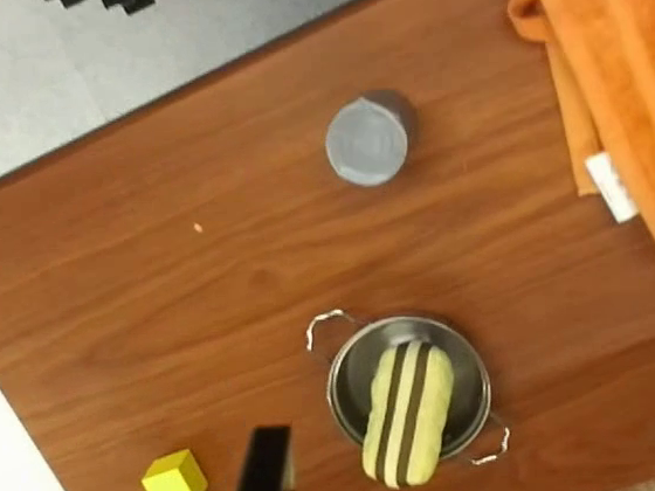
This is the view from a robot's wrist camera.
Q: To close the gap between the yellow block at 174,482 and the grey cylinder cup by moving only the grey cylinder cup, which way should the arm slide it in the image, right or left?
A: left
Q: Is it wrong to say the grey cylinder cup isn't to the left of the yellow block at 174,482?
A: no
